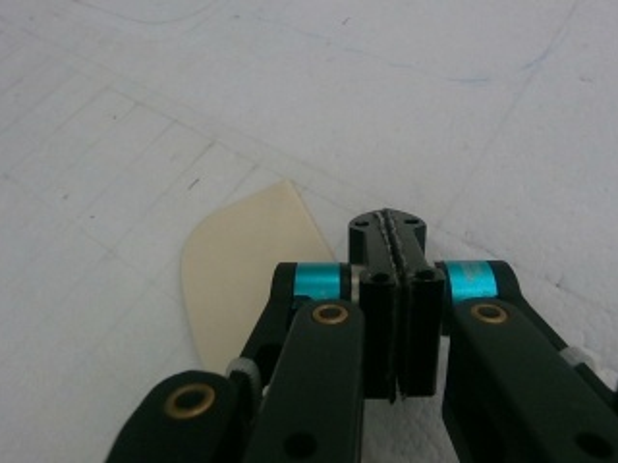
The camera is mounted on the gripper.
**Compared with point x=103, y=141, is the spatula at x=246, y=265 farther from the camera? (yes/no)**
No

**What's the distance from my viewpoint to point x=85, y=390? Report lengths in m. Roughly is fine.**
0.11 meters

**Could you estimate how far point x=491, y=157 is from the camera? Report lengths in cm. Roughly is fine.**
12 centimeters

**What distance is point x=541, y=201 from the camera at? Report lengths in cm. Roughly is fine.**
11 centimeters

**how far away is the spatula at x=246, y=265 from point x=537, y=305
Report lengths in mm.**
74 millimeters

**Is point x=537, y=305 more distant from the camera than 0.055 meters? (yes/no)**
Yes

